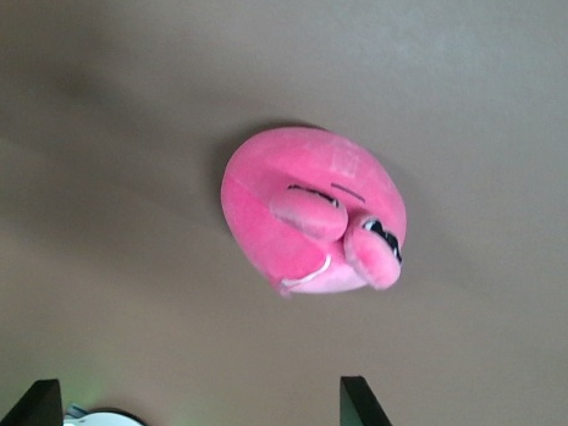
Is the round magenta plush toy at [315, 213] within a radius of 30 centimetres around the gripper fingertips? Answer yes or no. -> yes
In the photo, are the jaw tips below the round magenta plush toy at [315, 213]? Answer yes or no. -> yes
